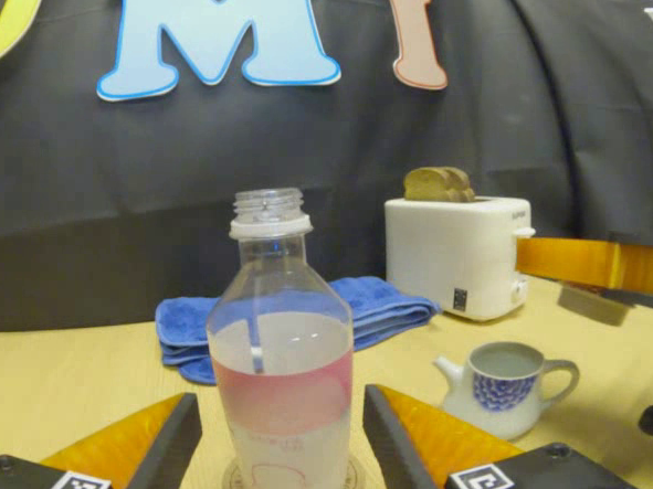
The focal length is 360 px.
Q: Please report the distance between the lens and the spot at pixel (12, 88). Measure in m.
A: 0.327 metres or so.
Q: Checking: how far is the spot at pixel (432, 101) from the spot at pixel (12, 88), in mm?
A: Approximately 716 millimetres.
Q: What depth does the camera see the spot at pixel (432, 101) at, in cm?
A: I'd say 57.9 centimetres.
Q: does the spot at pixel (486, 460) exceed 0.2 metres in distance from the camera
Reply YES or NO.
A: NO
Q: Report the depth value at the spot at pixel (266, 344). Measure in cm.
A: It's roughly 12.4 centimetres from the lens.
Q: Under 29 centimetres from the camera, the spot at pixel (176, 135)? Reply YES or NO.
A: NO
